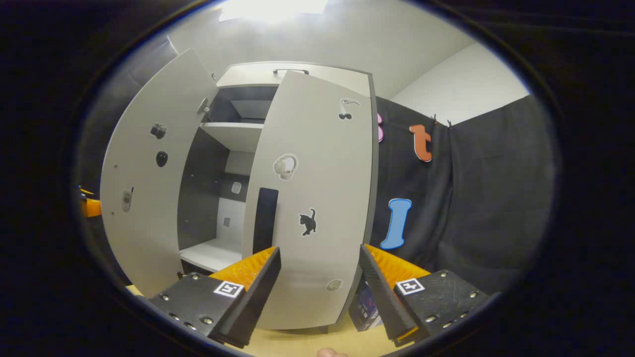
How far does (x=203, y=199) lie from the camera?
451 mm

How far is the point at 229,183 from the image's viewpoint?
61.1 centimetres

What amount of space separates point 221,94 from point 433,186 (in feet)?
3.98

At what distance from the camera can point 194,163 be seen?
0.36 m

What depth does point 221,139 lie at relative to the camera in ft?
1.44

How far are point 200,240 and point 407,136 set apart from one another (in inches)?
48.21

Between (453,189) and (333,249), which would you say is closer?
(333,249)

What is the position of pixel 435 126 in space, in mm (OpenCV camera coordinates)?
(877, -471, 877)

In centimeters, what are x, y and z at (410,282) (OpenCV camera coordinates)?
(5.4, 6.7, 6.4)

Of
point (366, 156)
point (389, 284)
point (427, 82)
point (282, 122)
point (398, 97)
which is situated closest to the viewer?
point (389, 284)

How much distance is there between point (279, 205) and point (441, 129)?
1.27 m

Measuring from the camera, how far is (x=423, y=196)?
0.83 meters

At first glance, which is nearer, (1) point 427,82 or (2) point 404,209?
(2) point 404,209

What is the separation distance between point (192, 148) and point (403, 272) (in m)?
0.51

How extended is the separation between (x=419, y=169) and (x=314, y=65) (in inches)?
33.48

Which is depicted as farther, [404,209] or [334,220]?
[404,209]

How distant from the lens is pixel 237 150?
60.8 cm

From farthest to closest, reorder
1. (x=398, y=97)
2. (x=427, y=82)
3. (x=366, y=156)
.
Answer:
(x=398, y=97) > (x=427, y=82) > (x=366, y=156)

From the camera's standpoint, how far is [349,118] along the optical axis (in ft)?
1.17

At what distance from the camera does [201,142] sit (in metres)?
0.36

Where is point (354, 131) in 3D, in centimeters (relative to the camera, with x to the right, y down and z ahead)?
(8.8, -13.9, 35.9)

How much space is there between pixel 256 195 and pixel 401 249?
3.044ft

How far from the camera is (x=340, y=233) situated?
1.082 ft
